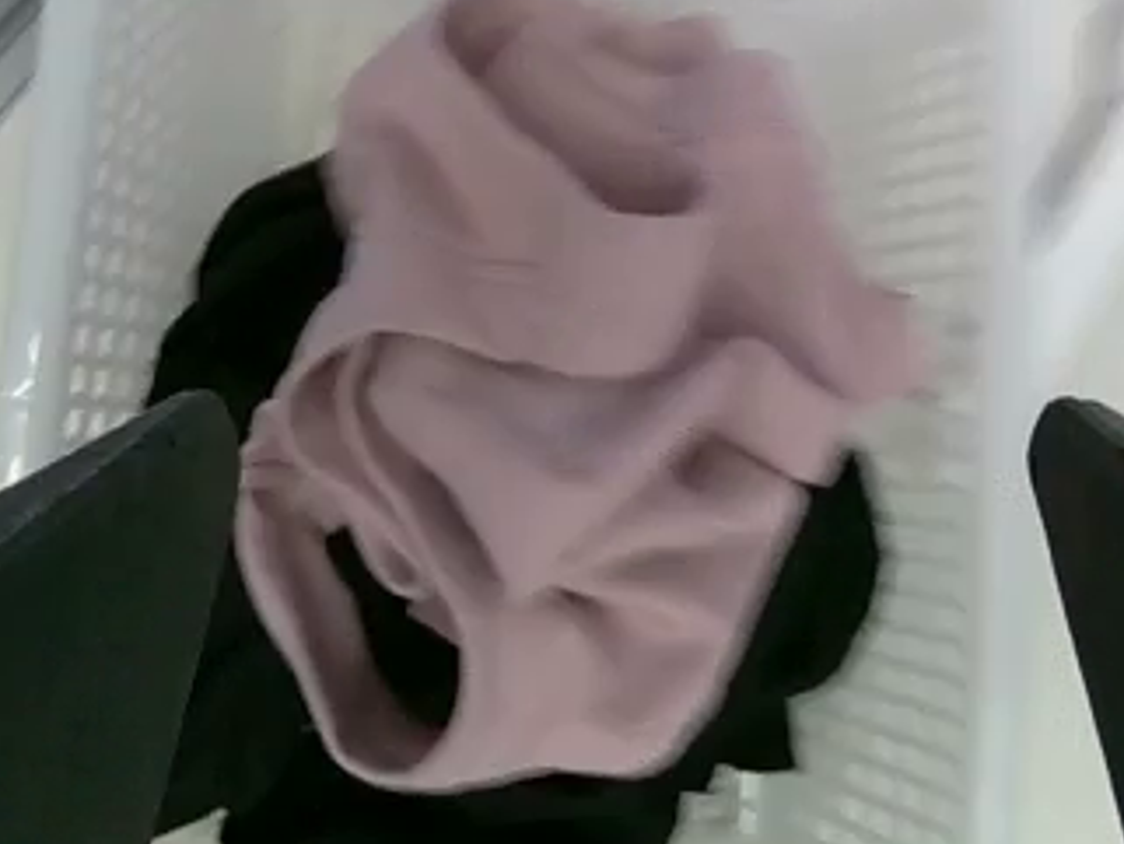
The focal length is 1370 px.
**Question:** Does the width of the pink garment exceed 80 millimetres? True or false?
**Answer:** true

**Question:** Can u tell how long the pink garment is
**Answer:** 214 millimetres

**Question:** Is the black fabric located at (302,824) farther from the camera than the pink garment, or is it the other way around?
**Answer:** the black fabric

